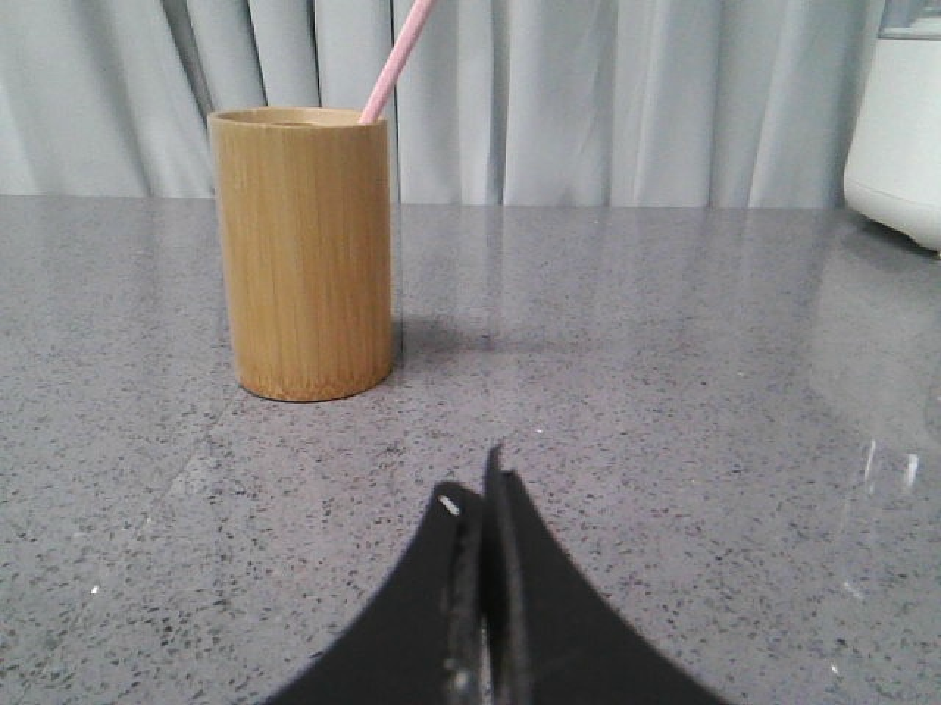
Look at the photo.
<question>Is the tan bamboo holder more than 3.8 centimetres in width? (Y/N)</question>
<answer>Y.</answer>
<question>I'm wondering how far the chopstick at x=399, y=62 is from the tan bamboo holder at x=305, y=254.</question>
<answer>9.5 centimetres.</answer>
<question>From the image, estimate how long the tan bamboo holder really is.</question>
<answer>15.0 centimetres.</answer>
